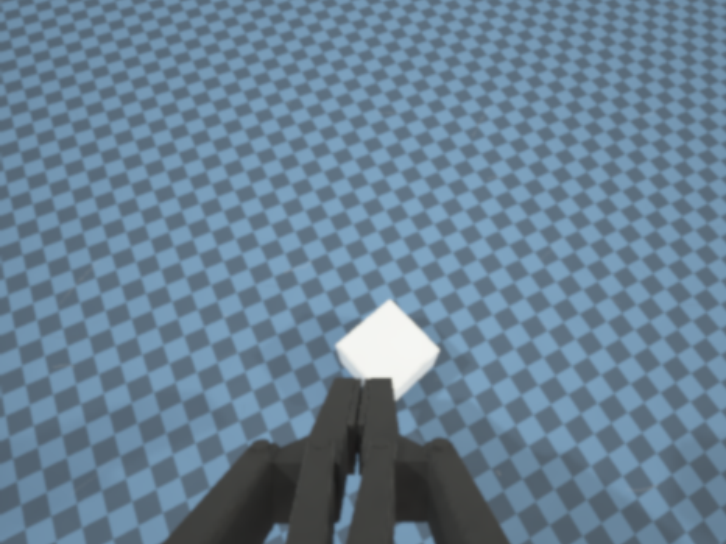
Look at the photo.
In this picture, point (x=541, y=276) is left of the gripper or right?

right

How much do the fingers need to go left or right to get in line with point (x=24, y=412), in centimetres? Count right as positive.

-16.6

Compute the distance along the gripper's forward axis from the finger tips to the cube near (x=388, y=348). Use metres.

0.036

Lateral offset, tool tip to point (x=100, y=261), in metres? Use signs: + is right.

-0.151

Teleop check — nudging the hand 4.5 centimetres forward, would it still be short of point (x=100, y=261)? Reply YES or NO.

YES

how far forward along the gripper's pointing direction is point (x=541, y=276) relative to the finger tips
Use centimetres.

9.3

